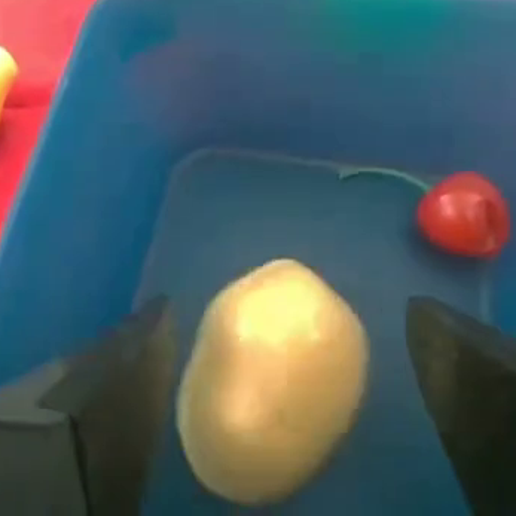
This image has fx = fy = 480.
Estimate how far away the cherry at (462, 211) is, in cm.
14.5
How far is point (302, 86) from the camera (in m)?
0.145
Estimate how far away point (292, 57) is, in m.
0.136
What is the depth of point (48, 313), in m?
0.113
